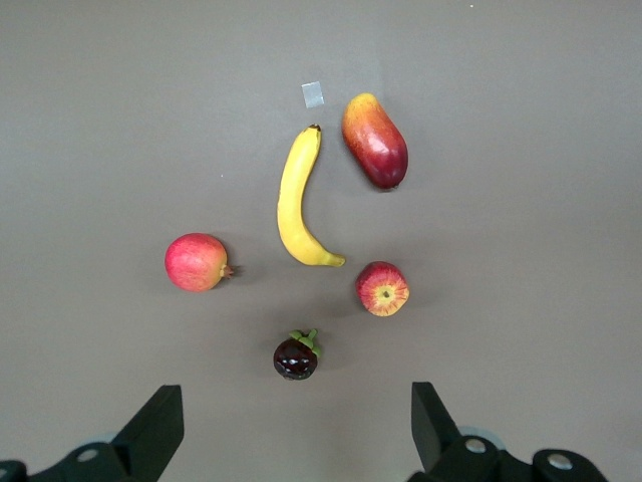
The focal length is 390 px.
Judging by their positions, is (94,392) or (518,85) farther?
(94,392)

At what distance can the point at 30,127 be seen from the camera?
0.516 meters

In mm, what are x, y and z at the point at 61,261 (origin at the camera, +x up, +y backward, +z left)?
(-23, -552, 376)

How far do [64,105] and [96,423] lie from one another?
0.473 meters

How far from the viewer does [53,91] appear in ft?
1.664

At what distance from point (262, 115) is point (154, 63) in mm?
153

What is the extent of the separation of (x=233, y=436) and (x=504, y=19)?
2.313 ft

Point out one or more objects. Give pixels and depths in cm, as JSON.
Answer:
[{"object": "banana", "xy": [294, 200], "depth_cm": 50.1}, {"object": "fruits", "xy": [295, 358], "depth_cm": 52.5}]

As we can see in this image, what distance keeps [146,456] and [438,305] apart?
0.496 m

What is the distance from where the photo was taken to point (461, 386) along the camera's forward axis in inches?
23.20

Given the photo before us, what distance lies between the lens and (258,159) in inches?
20.64

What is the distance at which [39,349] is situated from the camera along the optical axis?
579 millimetres

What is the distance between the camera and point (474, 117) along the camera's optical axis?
0.513 meters

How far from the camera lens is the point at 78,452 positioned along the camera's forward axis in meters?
0.102

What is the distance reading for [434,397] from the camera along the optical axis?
134 millimetres

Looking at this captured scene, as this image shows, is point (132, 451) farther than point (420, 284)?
No

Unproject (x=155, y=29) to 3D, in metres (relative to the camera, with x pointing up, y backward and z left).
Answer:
(0.276, -0.493, 0.215)
